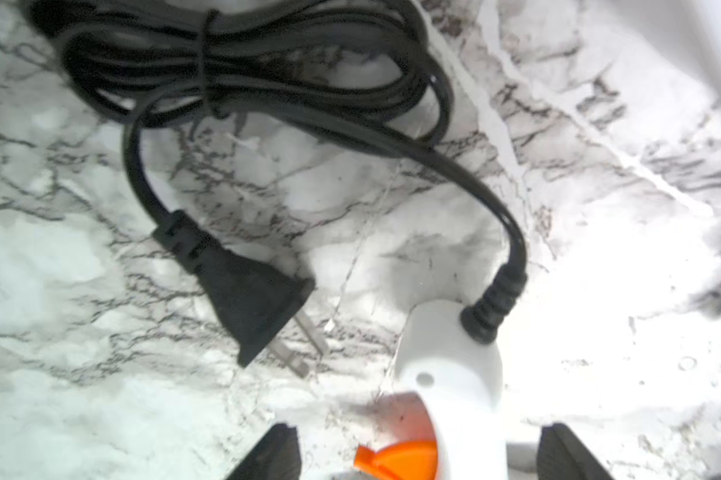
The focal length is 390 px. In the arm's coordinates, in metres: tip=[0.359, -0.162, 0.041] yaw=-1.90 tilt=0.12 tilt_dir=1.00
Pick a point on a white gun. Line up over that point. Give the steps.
White gun: at (451, 398)
Going straight down, the gripper lands at: (416, 401)
Offset right in the image ≈ 0.009 m
Offset up in the image ≈ 0.003 m
Image right, in the arm's axes = (cos(yaw), sin(yaw)) = (cos(-1.90), sin(-1.90)) = (-0.323, -0.946)
Image up, in the arm's axes = (-sin(yaw), cos(yaw)) = (0.946, -0.323)
Move = offset right × image right + offset up × image up = 0.009 × (-0.323, -0.946) + 0.003 × (0.946, -0.323) = (0.000, -0.009) m
New position = tip + move = (0.359, -0.162) + (0.000, -0.009) = (0.359, -0.171) m
Length of the move = √(0.000² + (-0.009)²) = 0.009 m
Already lined up (within 0.02 m)? 0.009 < 0.02, so yes
